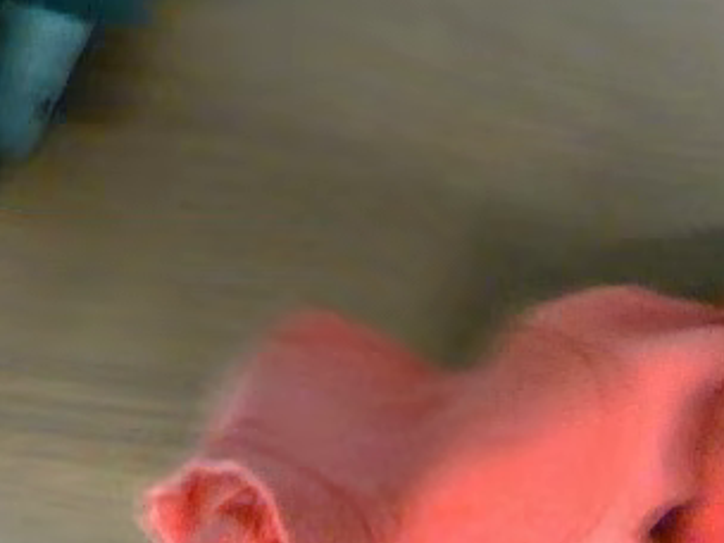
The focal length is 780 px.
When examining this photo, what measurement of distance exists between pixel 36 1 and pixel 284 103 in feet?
0.396

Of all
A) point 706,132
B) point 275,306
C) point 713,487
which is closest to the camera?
point 713,487

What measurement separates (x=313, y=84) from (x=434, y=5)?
0.077 metres

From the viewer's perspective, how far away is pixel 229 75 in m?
0.390

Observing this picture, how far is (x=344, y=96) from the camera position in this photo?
1.281ft

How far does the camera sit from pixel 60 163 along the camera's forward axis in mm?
371

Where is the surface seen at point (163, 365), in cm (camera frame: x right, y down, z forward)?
(-9.0, 4.3, 34.5)

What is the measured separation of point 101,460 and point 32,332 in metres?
0.068

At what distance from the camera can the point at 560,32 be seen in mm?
408

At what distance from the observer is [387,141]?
385mm

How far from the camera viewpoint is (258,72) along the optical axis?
0.391 metres

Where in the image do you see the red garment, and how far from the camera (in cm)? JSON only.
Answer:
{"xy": [618, 467], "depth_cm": 27.9}

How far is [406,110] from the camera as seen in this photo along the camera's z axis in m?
0.390

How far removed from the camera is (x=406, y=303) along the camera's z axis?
36.1 centimetres

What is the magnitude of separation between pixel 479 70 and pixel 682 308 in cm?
15.4

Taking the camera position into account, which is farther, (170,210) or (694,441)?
(170,210)

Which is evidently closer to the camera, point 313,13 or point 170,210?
point 170,210

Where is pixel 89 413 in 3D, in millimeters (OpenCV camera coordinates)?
(-122, 63, 337)
